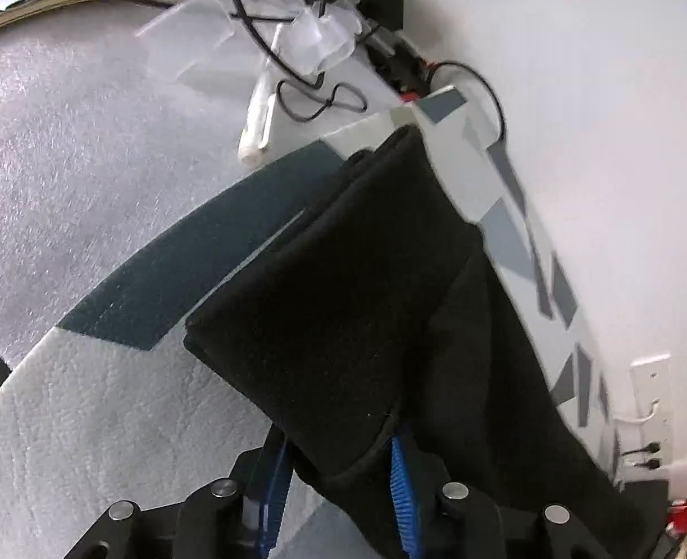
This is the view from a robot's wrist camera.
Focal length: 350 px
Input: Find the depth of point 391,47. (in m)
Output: 0.37 m
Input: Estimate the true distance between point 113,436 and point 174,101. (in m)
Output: 0.18 m
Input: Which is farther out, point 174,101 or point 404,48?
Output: Point 404,48
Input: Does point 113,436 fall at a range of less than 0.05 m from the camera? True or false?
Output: False
